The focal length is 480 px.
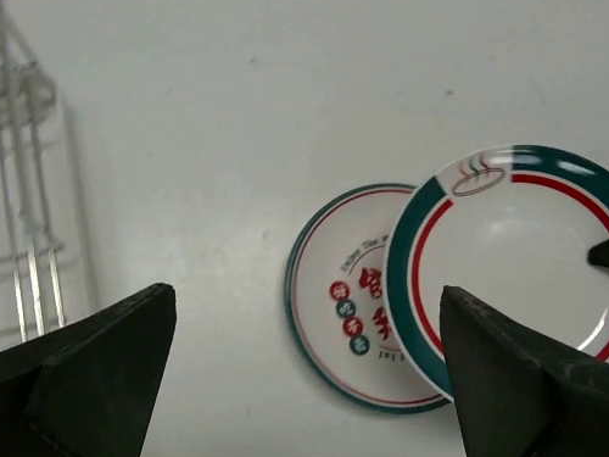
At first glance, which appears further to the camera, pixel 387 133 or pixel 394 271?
pixel 387 133

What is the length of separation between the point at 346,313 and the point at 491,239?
0.136m

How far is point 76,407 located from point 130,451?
0.108ft

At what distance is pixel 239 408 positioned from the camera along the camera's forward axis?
1.280 feet

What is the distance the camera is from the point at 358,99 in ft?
1.591

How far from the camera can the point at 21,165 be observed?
40.4 cm

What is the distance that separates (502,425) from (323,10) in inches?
19.41

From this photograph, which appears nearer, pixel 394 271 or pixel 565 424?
pixel 565 424

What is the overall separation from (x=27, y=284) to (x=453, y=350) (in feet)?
1.192

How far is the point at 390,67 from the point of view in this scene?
501 mm

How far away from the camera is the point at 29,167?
1.331ft

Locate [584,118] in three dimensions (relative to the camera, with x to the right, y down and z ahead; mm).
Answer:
(314, -123, 524)

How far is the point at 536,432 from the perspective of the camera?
0.256 feet

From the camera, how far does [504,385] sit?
0.303 feet

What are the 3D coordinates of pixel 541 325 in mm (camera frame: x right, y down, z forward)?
(174, 72, 341)

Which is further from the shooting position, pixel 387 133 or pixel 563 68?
pixel 563 68

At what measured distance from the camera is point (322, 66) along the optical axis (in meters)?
0.488

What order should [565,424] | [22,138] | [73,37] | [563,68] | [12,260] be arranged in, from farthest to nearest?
[563,68], [73,37], [22,138], [12,260], [565,424]

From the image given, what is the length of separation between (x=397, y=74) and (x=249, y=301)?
0.280 m

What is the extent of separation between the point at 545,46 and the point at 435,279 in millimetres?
361

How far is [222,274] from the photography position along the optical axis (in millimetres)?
417

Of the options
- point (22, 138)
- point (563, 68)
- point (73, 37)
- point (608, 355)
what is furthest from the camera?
point (563, 68)

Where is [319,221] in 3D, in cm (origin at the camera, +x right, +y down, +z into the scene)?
(1.4, -0.6, 41.6)
